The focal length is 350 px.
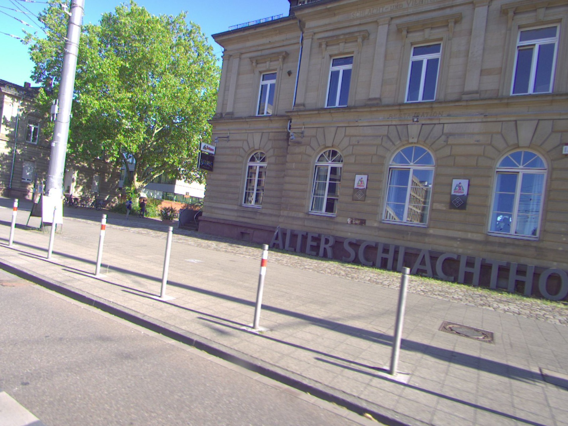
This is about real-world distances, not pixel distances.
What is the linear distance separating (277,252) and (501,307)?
8.05 meters

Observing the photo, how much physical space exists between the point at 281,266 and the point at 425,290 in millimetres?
4044

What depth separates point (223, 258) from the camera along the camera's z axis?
34.8ft

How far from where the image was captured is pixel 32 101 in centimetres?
3430

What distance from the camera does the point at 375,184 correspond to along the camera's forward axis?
1357 cm

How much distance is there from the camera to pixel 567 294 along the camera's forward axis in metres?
10.1

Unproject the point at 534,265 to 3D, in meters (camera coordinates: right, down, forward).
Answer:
(7.58, 1.54, 10.91)

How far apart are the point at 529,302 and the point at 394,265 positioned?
4219 millimetres

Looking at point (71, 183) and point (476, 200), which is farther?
point (71, 183)

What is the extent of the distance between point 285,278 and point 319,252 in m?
6.29

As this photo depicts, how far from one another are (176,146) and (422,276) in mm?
28489

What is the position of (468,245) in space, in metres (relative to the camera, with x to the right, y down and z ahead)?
(6.07, 1.04, 11.82)

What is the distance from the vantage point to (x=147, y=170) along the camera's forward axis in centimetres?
4149

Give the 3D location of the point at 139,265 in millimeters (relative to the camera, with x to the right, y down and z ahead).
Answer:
(-3353, 1176, 7951)

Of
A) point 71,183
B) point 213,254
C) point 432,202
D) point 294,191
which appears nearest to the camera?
point 213,254

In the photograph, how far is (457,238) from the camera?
12.0 m

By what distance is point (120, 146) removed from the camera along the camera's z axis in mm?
36133

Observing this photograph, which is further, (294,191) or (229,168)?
(229,168)

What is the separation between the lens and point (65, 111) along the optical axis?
1149cm

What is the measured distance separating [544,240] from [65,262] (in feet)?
42.6

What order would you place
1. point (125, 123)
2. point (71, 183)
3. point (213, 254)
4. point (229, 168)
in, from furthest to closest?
1. point (71, 183)
2. point (125, 123)
3. point (229, 168)
4. point (213, 254)

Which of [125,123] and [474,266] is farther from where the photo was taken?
[125,123]

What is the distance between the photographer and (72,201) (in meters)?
33.1
